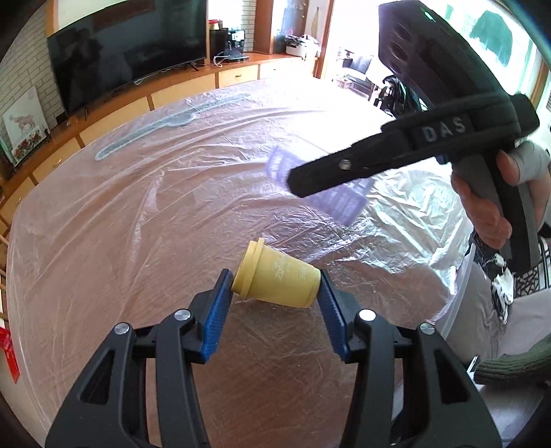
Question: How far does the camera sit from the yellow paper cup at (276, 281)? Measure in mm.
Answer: About 107 millimeters.

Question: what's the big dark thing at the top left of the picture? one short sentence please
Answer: it's a large black flat screen, like a tv.

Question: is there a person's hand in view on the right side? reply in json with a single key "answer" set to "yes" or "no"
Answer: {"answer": "yes"}

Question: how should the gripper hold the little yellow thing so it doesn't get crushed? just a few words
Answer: gently, with a light squeeze

